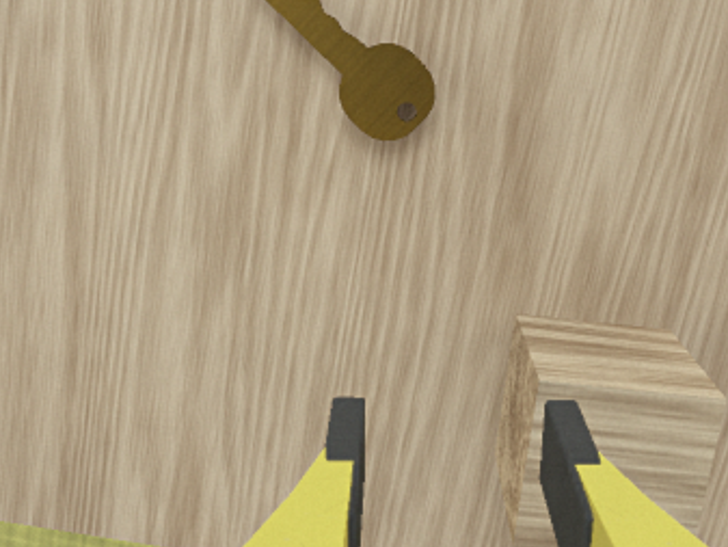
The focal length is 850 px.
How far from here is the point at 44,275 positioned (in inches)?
7.44

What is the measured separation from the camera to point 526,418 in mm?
163

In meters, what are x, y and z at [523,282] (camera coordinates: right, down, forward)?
(0.035, 0.002, 0.184)

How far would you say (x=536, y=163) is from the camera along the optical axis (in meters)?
0.176

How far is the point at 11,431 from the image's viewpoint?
20.1cm

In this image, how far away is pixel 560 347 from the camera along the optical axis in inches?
6.69

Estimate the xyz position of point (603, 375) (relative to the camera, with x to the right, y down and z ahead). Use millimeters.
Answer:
(45, 19, 158)

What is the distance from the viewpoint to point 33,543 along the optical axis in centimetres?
21.0

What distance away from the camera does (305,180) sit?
0.180m

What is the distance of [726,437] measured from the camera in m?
0.193

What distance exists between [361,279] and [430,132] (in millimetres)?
35
